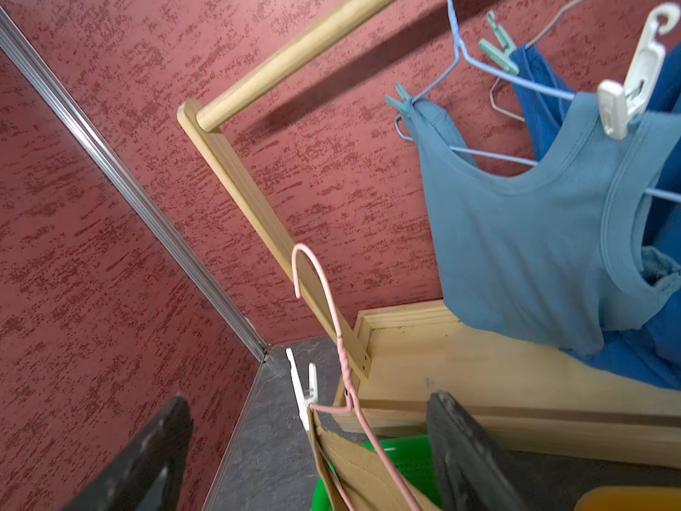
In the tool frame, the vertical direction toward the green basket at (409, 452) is down.
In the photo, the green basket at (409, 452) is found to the right of the gripper.
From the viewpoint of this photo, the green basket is 41.9 centimetres away.
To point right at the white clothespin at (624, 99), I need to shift 19.7 centimetres to the right and 7.0 centimetres up.
